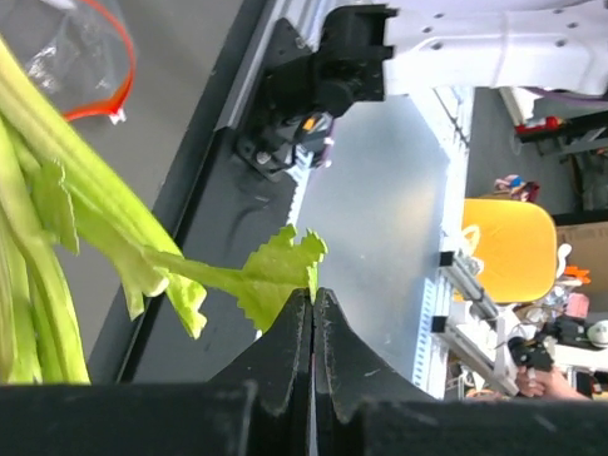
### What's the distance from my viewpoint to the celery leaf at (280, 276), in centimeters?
Somewhere near 16.0 centimeters.

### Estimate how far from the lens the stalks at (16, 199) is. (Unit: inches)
I'd say 8.3 inches.

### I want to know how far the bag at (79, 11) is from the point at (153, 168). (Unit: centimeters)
Just about 13.1 centimeters.

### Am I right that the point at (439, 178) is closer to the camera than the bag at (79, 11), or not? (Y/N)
N.

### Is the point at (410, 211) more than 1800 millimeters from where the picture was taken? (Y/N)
N.

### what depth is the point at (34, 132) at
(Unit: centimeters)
Roughly 21.0 centimeters.

